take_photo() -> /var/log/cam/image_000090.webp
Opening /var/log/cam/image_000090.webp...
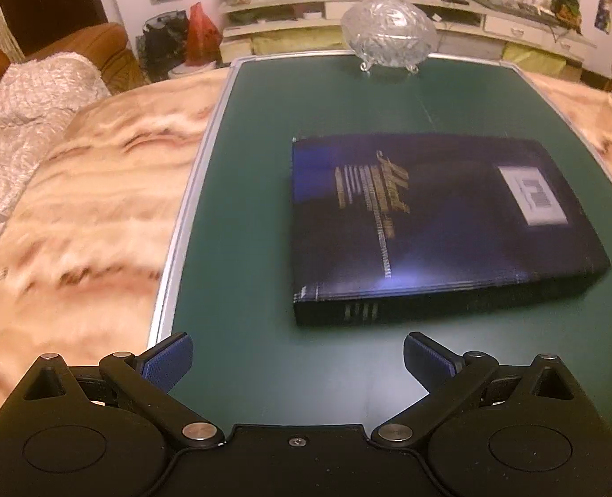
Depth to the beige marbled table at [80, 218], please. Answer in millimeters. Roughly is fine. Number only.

354

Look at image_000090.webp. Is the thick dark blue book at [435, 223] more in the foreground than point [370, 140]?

Yes

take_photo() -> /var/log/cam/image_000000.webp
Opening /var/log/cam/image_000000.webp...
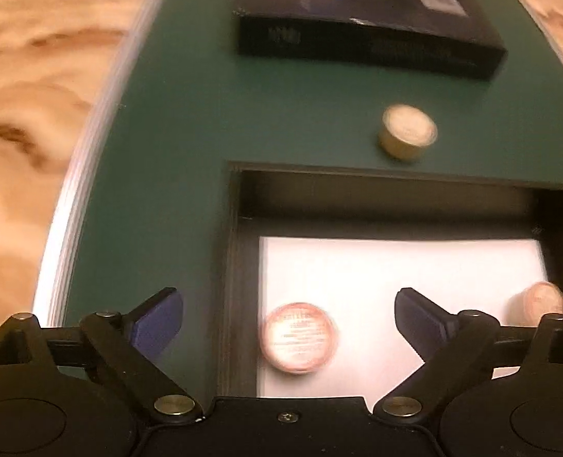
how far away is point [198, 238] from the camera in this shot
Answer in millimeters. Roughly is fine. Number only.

258

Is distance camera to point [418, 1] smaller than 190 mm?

No

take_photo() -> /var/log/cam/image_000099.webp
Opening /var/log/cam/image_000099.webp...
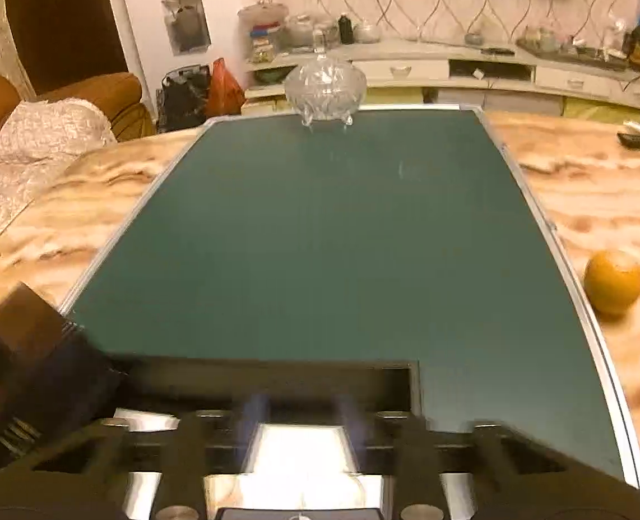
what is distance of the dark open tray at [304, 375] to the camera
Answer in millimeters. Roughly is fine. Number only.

271

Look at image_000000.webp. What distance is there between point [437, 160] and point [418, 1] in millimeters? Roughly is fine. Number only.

183

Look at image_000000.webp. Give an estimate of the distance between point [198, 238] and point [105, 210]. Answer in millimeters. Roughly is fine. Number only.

75

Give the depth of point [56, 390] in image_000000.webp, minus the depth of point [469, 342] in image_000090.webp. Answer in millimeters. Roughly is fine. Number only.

-166

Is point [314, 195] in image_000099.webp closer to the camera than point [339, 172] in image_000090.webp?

No

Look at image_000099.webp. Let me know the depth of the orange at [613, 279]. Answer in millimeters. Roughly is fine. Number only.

328

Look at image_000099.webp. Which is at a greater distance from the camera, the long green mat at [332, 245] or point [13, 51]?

point [13, 51]

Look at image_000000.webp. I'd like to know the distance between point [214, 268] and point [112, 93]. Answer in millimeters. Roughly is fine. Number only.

193

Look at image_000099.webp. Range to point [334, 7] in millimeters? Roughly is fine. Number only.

1989

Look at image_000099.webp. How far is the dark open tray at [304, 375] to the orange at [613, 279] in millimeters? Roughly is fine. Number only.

303

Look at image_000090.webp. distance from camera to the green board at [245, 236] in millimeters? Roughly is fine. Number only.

298

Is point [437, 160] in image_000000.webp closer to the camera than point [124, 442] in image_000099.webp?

No

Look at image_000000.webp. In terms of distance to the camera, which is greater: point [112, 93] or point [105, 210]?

point [112, 93]

